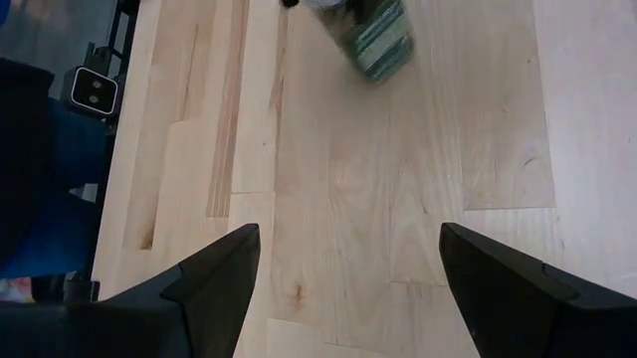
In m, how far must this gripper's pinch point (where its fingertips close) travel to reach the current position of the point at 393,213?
0.12

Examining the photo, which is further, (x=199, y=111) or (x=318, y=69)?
(x=199, y=111)

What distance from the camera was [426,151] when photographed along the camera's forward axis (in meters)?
0.22

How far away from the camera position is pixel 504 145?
0.20 metres

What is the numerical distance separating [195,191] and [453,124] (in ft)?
0.75

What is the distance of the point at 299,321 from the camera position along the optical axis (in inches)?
9.10

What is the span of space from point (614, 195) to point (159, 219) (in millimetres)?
348

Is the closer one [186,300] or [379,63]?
[186,300]

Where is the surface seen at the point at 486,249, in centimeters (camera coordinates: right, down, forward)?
(4.4, 1.8, 8.4)

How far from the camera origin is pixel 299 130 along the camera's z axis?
10.44 inches

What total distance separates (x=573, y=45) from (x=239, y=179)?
253 millimetres

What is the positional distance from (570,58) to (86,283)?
18.26 inches

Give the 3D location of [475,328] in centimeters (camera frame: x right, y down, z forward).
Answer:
(4.2, 4.0, 8.7)

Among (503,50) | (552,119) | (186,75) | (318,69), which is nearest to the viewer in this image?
(552,119)

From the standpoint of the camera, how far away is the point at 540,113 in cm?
19.2

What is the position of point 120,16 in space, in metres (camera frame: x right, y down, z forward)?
(-0.275, -0.228, 0.441)

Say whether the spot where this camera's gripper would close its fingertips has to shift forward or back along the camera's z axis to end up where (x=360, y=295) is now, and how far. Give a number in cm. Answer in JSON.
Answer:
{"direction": "forward", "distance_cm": 10.7}

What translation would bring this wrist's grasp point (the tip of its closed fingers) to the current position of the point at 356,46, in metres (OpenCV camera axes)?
(0.011, -0.096, 0.077)

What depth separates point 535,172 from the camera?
187mm

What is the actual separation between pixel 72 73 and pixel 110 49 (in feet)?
0.23

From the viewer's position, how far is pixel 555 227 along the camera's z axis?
0.581 ft

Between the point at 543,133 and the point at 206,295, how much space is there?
0.20 meters

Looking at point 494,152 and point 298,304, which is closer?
point 494,152

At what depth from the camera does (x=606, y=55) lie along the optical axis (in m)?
0.18

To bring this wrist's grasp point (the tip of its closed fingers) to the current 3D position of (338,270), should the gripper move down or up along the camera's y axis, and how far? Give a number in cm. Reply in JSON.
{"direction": "down", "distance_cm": 4.5}

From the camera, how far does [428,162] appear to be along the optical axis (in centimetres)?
21.4

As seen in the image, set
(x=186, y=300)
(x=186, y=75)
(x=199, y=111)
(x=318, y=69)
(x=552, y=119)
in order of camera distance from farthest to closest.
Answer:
1. (x=186, y=75)
2. (x=199, y=111)
3. (x=318, y=69)
4. (x=552, y=119)
5. (x=186, y=300)
